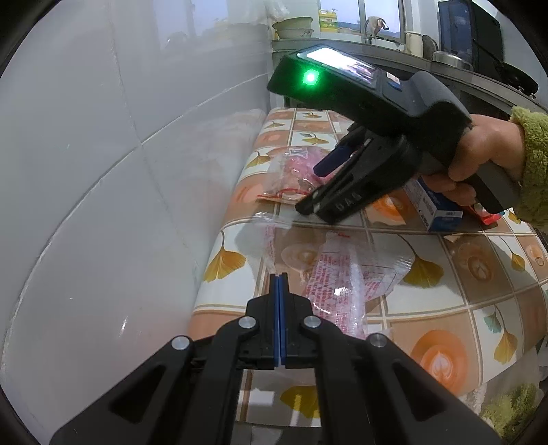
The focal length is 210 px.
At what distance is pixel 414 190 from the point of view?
21.8cm

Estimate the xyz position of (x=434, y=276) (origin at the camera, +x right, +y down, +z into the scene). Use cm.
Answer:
(15.1, 4.3, 15.3)

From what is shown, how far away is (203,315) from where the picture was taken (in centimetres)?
15.1

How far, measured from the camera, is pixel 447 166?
87mm

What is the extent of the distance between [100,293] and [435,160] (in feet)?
0.65

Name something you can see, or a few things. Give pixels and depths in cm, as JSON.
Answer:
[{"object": "blue box", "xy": [435, 209], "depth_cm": 17.6}]

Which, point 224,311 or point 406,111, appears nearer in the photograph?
point 406,111

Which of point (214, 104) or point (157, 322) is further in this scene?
point (214, 104)

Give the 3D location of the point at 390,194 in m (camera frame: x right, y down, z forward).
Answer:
(0.152, -0.046, 0.241)

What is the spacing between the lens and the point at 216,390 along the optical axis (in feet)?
0.15

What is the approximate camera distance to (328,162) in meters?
0.22

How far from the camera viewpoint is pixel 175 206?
0.16 m

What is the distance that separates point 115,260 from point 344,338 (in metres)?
0.12

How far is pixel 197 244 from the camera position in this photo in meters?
0.20

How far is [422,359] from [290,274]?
0.421 feet

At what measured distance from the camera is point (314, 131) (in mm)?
409

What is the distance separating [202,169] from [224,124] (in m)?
0.10
